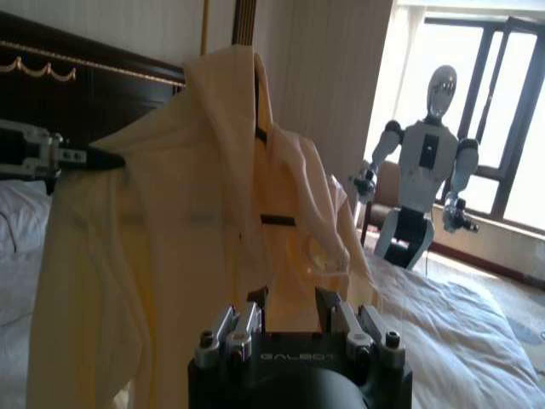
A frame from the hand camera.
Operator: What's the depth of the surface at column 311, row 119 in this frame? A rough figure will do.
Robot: 11 feet
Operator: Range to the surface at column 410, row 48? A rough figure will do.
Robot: 12 feet
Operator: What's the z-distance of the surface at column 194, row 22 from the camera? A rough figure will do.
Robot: 7 feet
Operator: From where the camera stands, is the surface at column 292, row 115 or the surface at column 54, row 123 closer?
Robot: The surface at column 54, row 123
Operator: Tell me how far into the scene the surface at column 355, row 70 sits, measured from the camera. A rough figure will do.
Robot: 11 feet
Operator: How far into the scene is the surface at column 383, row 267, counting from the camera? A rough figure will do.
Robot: 5 feet
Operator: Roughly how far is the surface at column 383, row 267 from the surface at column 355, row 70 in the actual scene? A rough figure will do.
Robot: 8 feet
